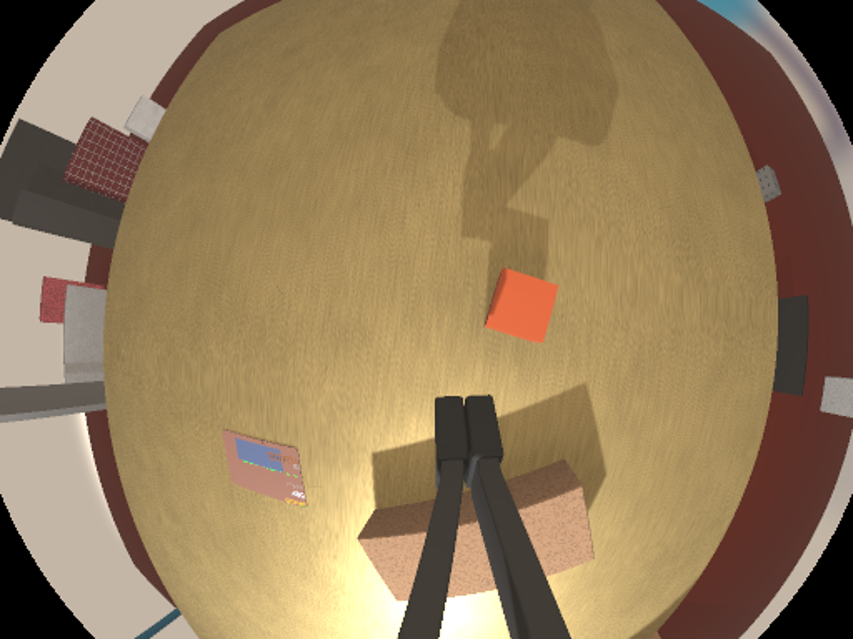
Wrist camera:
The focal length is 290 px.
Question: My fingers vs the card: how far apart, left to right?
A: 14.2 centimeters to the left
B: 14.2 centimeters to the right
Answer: A

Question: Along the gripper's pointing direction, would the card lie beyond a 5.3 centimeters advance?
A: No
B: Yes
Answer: A

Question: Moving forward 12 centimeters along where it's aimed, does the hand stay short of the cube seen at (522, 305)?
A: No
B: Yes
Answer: A

